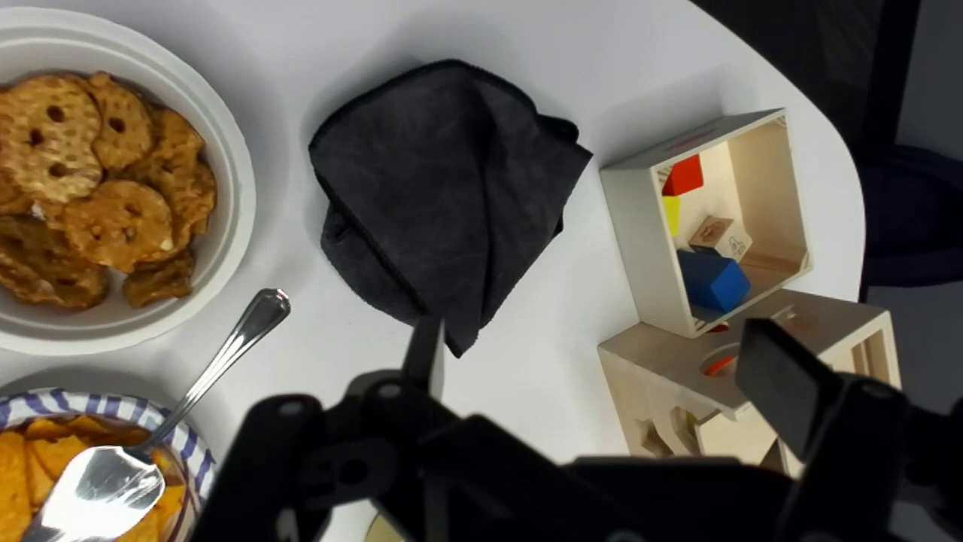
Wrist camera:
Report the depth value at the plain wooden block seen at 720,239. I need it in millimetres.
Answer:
439 millimetres
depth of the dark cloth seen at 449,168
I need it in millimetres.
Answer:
347 millimetres
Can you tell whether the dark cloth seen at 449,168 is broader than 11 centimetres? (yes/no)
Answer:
yes
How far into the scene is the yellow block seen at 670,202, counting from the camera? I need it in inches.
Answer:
16.3 inches
